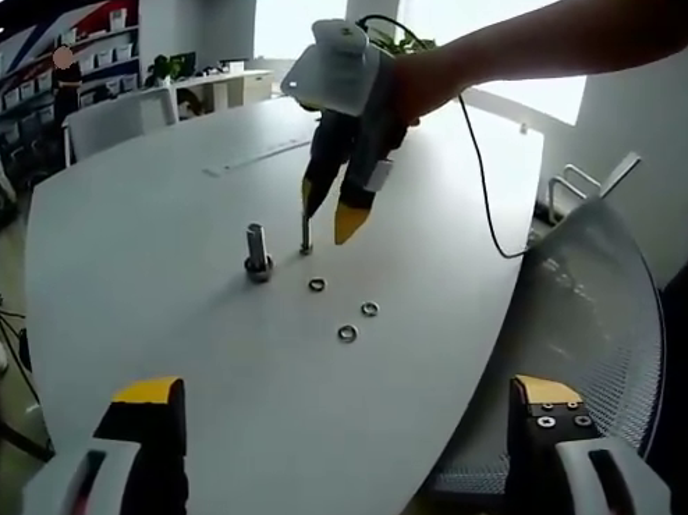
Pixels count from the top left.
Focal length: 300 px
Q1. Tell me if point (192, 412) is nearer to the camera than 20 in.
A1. yes

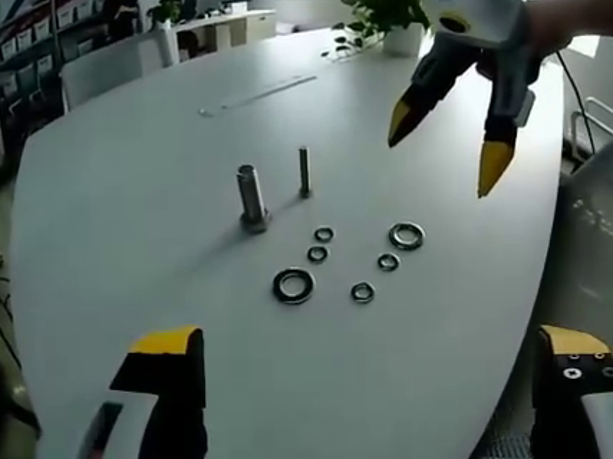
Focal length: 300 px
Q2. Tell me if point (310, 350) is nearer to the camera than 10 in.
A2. yes

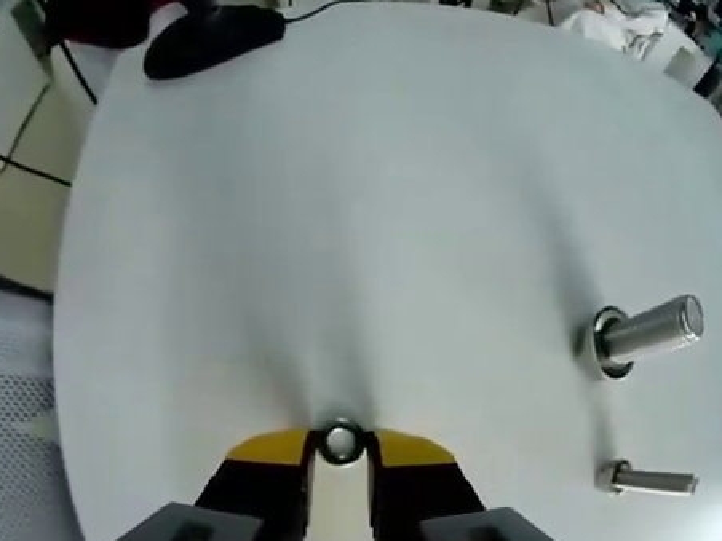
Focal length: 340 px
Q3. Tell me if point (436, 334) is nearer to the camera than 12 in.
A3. yes

